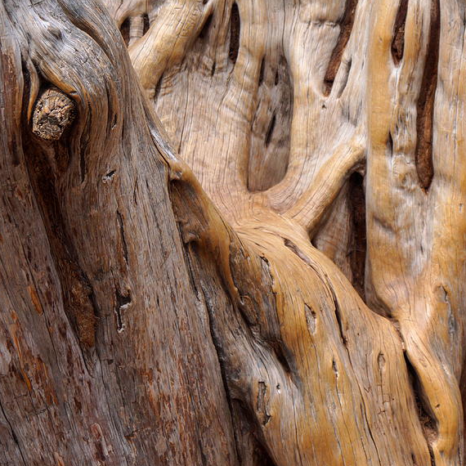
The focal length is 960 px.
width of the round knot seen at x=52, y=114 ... 3.9 cm
